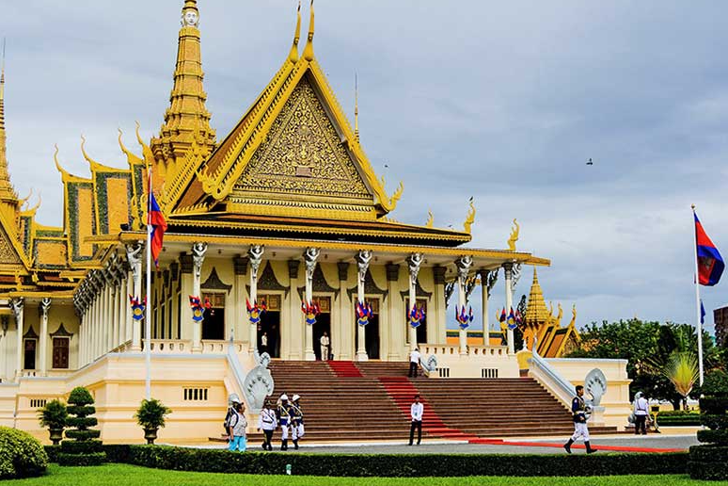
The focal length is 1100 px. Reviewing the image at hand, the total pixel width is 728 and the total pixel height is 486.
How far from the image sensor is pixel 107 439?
1136 inches

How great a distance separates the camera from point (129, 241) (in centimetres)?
3338

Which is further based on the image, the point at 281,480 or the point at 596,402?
the point at 596,402

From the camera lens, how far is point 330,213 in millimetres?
40214

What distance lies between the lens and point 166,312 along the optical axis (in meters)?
39.6

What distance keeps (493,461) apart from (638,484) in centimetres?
257

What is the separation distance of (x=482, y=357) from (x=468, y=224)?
18.0ft

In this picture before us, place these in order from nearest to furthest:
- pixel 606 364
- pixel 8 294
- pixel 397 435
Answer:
pixel 397 435 → pixel 606 364 → pixel 8 294

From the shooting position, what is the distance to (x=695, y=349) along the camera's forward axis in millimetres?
50939

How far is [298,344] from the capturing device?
1509 inches

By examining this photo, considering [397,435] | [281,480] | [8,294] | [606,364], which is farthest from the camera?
[8,294]

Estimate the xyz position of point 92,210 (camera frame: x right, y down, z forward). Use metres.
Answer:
(-12.66, -1.51, 51.17)

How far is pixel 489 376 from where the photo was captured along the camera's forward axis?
36704 millimetres

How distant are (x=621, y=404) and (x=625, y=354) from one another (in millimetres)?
20880

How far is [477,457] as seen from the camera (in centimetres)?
1755

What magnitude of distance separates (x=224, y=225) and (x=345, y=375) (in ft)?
21.3

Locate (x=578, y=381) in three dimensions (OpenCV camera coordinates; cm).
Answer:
(691, 446, 3531)

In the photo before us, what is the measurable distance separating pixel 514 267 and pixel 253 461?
22.1 metres

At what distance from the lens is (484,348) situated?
1459 inches

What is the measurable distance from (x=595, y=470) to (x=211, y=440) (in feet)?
45.7

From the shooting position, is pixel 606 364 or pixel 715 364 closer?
pixel 606 364

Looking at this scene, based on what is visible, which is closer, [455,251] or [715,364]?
[455,251]

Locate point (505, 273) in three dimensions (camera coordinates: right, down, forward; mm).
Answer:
(5005, 1081, 38834)
